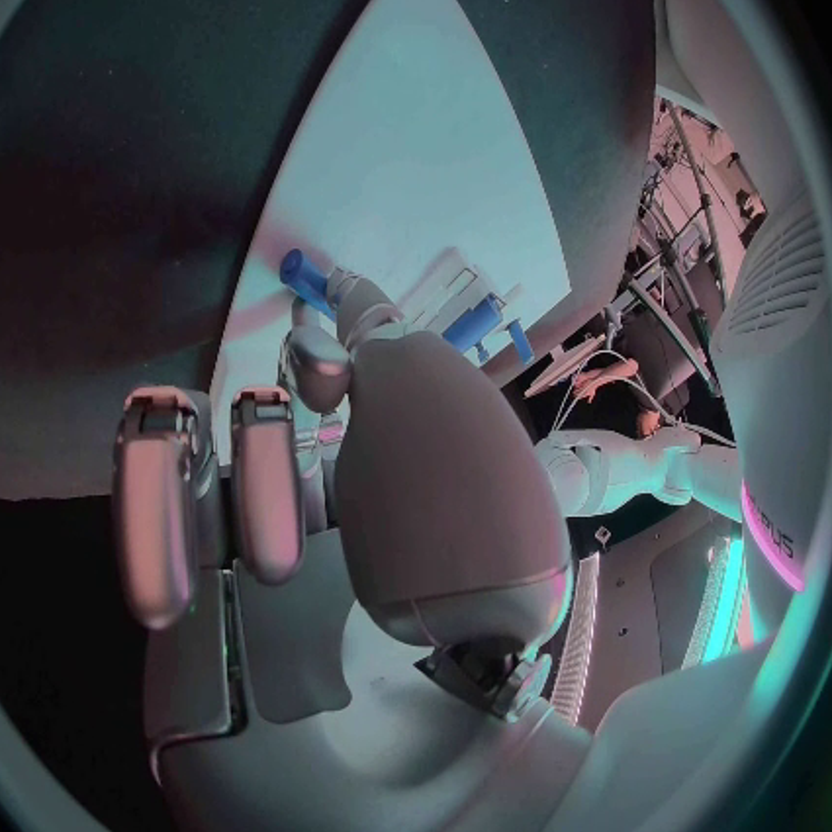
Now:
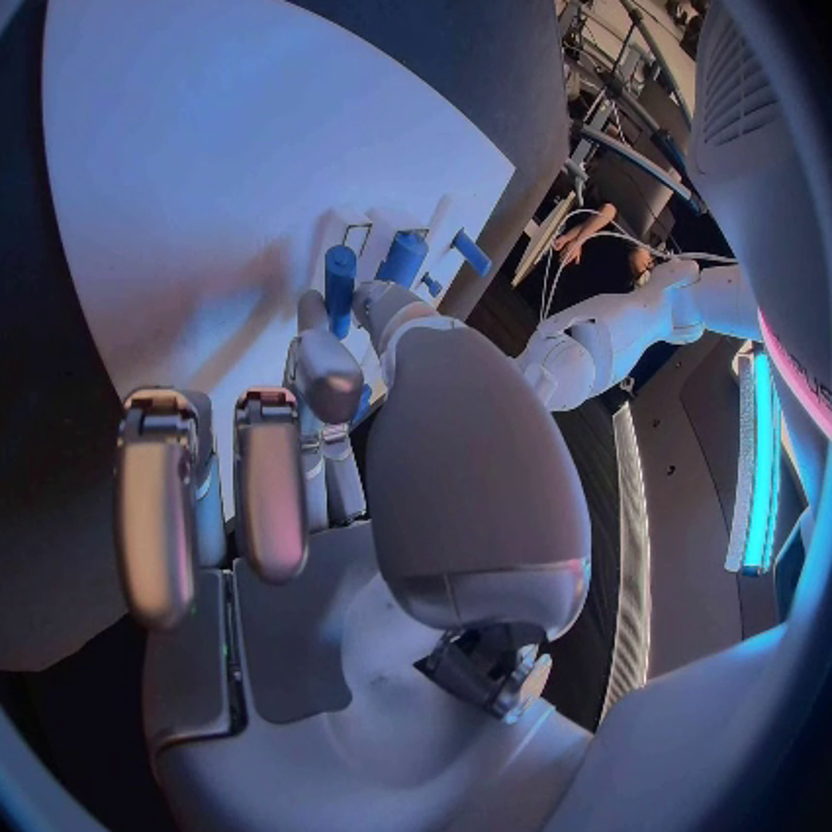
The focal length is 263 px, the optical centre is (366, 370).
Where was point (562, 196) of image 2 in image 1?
[593, 335]
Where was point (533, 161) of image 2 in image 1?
[585, 290]
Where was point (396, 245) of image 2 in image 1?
[485, 303]
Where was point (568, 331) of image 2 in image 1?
[574, 449]
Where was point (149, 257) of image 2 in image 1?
[343, 187]
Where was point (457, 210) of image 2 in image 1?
[523, 301]
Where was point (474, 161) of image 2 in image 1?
[547, 269]
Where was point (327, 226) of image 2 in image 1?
[447, 259]
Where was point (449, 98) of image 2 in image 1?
[552, 213]
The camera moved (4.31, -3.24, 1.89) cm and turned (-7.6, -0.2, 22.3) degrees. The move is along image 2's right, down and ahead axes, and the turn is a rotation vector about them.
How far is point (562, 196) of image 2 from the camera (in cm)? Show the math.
Same point in image 1: (593, 335)
Lens distortion: too large to triangulate
Depth ~ 114.1 cm
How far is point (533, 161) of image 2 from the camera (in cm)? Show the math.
Same point in image 1: (585, 290)
Lens distortion: too large to triangulate
Depth ~ 31.0 cm
